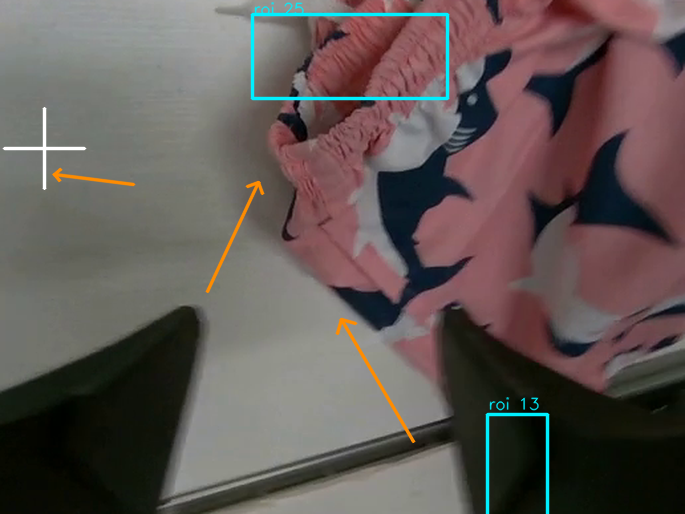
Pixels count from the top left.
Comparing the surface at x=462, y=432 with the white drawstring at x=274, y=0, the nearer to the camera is the surface at x=462, y=432.
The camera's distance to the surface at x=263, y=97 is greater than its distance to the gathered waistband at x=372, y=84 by 4.2 centimeters.
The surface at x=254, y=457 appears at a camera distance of 33.7 centimeters.
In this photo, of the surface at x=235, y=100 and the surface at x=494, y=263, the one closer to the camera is the surface at x=235, y=100.
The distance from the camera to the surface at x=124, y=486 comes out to 10.0 centimeters.
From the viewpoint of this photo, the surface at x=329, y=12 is 20.7 centimeters away.
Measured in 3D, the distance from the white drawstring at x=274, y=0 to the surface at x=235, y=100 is 4.2 centimeters.
